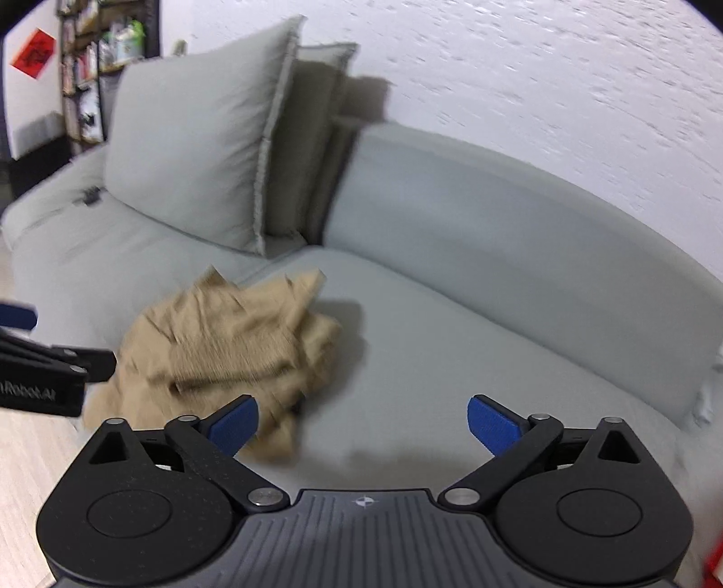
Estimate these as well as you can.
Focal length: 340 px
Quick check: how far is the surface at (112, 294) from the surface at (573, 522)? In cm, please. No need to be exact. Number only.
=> 76
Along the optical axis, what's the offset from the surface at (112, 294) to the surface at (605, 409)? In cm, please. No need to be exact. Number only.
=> -11
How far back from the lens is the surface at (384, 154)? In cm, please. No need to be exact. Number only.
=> 65
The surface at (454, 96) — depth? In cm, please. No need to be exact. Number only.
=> 64
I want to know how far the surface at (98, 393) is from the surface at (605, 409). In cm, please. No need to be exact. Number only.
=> 77
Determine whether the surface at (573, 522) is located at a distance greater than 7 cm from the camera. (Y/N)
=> N.
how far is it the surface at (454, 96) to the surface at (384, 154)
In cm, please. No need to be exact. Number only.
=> 24
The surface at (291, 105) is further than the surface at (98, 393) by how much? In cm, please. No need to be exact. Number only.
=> 28
